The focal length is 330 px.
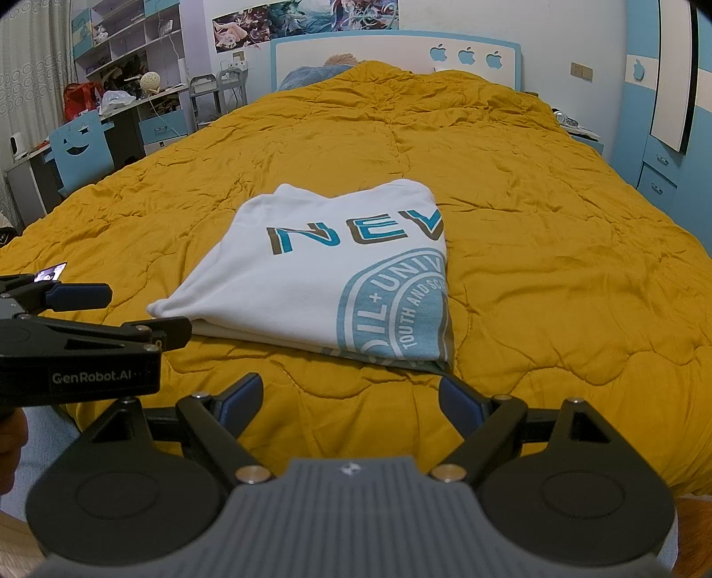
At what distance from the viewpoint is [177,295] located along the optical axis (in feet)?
0.837

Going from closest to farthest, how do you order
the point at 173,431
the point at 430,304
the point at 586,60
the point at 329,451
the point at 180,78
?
1. the point at 173,431
2. the point at 329,451
3. the point at 430,304
4. the point at 586,60
5. the point at 180,78

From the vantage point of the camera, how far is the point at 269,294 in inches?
9.72

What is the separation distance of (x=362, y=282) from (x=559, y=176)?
609mm

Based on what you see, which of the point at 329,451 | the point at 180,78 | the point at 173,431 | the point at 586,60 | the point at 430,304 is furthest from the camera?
the point at 180,78

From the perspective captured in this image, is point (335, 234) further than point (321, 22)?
No

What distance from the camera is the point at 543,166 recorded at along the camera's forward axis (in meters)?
0.636

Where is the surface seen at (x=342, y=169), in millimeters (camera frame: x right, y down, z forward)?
(-24, -254, 612)

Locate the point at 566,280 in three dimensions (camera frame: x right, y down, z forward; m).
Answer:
(0.210, -0.020, 0.283)

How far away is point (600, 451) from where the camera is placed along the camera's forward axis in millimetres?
53

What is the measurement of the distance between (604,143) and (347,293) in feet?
7.745

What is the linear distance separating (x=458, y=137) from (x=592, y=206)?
455 mm

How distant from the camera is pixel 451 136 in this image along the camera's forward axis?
0.811 metres

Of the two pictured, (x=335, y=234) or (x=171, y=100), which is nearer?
(x=335, y=234)

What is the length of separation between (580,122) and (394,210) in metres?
2.069

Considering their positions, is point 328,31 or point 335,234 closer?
point 335,234

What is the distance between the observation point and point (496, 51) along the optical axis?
139.6cm

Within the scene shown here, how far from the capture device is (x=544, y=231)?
38.9cm

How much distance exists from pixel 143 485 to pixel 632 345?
12.85 inches

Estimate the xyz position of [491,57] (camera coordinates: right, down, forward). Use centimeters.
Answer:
(78.2, -140.1, 142.4)

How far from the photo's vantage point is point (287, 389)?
22.1 cm

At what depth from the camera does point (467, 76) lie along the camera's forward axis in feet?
4.360

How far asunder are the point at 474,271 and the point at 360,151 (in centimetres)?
50.9
